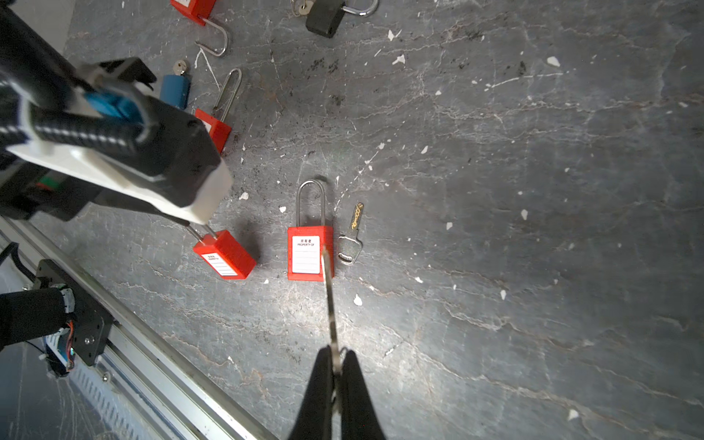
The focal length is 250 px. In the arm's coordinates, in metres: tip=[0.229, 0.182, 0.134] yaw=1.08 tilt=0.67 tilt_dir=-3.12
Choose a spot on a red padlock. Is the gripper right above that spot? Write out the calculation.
Red padlock: at (309, 239)
Where the gripper would land: (333, 361)
Offset right in the picture: about -0.064 m
Offset up in the picture: about 0.047 m
Picture right, in the arm's axes = (cos(yaw), sin(yaw)) = (cos(1.08), sin(1.08)) = (0.471, 0.882)
Picture up, in the arm's axes = (-sin(yaw), cos(yaw)) = (-0.882, 0.471)
Move = offset right * picture right + offset up * picture up = -0.064 * (0.471, 0.882) + 0.047 * (-0.882, 0.471) = (-0.072, -0.034) m
Target = tip + move = (0.229, 0.182) + (-0.072, -0.034) = (0.157, 0.148) m
Distance to move = sqrt((-0.072)^2 + (-0.034)^2) = 0.080 m
Lined up (within 0.02 m)? 0.080 >= 0.02, so no
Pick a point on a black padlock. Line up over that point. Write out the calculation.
Black padlock: at (328, 20)
Where the gripper would land: (333, 361)
Offset right in the picture: about -0.046 m
Offset up in the picture: about 0.241 m
Picture right, in the arm's axes = (cos(yaw), sin(yaw)) = (cos(1.08), sin(1.08)) = (0.471, 0.882)
Picture up, in the arm's axes = (-sin(yaw), cos(yaw)) = (-0.882, 0.471)
Move = offset right * picture right + offset up * picture up = -0.046 * (0.471, 0.882) + 0.241 * (-0.882, 0.471) = (-0.234, 0.073) m
Target = tip + move = (0.229, 0.182) + (-0.234, 0.073) = (-0.005, 0.255) m
Distance to move = sqrt((-0.234)^2 + 0.073^2) = 0.245 m
Lined up to begin with (within 0.02 m)? 0.245 >= 0.02, so no
